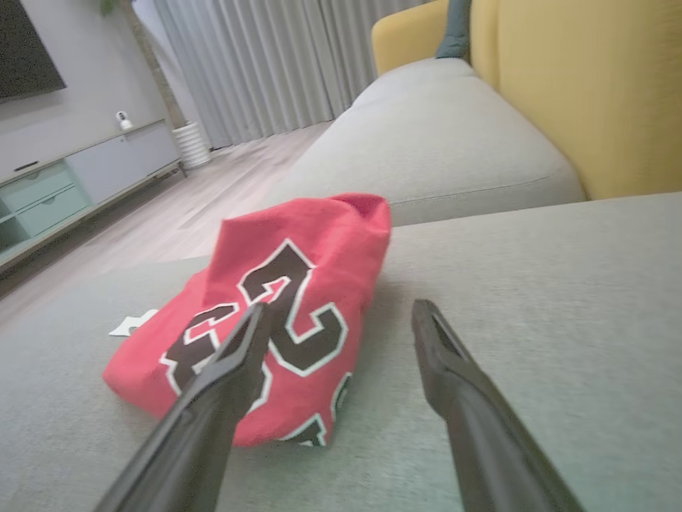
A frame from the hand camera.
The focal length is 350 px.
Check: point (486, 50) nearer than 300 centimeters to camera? Yes
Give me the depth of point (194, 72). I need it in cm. It's about 366.1 centimeters away.
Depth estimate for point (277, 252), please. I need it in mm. The depth is 206 millimeters.
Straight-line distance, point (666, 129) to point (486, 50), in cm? It comes to 130.6 centimeters.
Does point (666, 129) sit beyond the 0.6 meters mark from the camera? No
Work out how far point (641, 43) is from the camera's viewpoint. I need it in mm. Looks like 374 millimeters.
